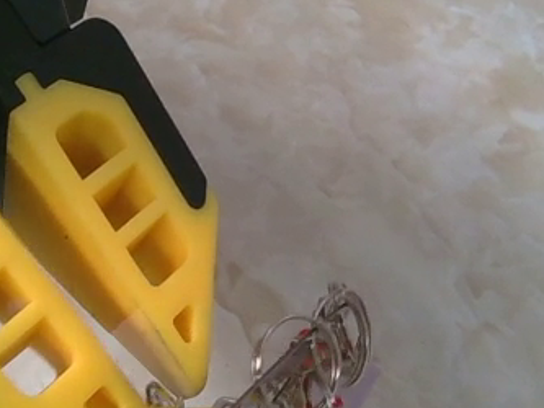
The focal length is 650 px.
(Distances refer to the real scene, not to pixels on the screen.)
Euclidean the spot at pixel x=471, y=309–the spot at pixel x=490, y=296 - 0.013m
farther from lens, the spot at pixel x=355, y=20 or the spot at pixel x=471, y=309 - the spot at pixel x=355, y=20
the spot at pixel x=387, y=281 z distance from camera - 0.322m
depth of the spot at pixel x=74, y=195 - 0.106m
